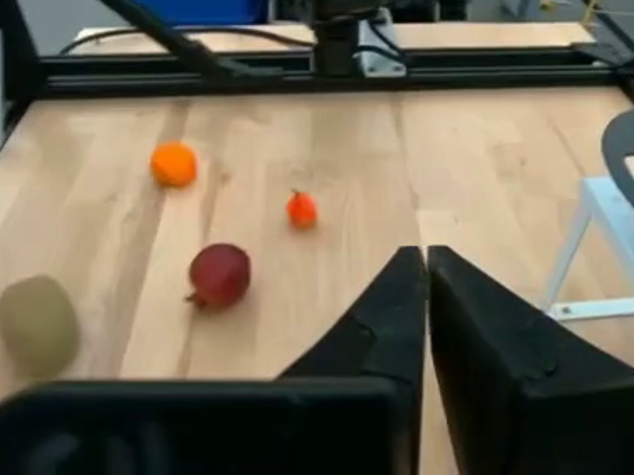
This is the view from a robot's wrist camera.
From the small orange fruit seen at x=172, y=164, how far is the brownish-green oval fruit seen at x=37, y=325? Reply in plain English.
About 0.198 meters apart.
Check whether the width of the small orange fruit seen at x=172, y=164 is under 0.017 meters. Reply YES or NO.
NO
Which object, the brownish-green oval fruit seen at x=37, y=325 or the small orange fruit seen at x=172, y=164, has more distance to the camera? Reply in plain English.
The small orange fruit is the more distant one.
